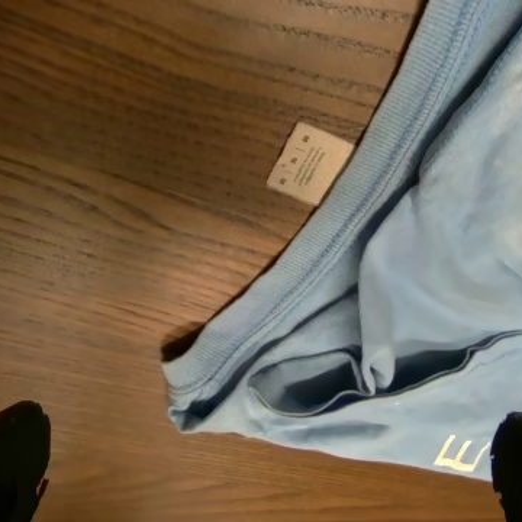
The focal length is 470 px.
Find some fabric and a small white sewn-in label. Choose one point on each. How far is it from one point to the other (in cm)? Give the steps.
Fabric: pixel (499, 282), depth ≈ 19.8 cm
Small white sewn-in label: pixel (316, 152), depth ≈ 16.8 cm
Gap across the image ≈ 9.3 cm
Depth gap = 19.8 − 16.8 = 3.0 cm
Distance = √(gap across the image² + depth gap²) = √(9.3² + 3.0²) = 9.8 cm
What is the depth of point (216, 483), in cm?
27.1
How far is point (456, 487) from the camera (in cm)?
31.2
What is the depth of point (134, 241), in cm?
17.7
